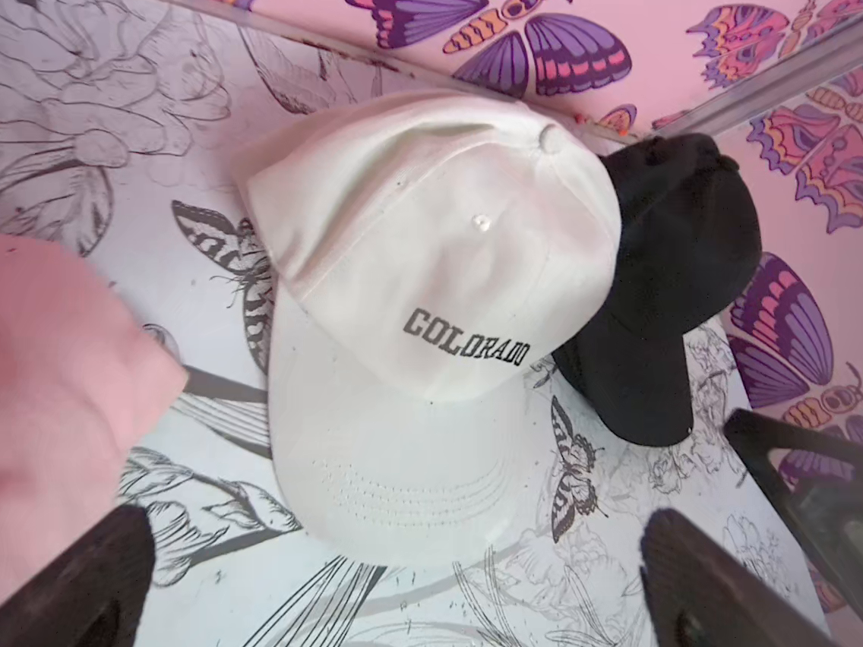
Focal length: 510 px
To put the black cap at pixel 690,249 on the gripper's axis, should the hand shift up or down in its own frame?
Down

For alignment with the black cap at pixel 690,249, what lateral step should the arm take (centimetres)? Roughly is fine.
19 cm right

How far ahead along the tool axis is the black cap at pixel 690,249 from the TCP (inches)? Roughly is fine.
Roughly 10 in

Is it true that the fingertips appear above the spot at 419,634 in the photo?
Yes

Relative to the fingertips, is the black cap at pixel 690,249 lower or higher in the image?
Higher

